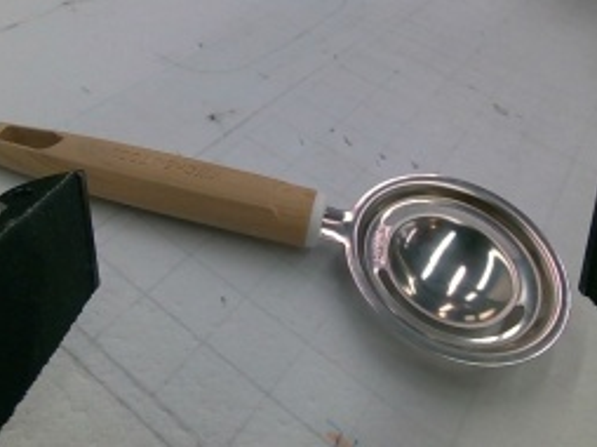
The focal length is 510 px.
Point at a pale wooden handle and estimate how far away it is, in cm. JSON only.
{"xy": [212, 194], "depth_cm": 16.6}
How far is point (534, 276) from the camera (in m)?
0.17
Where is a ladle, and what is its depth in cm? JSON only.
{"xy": [454, 264], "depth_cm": 17.0}
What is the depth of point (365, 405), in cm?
14.1
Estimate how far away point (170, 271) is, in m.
0.16
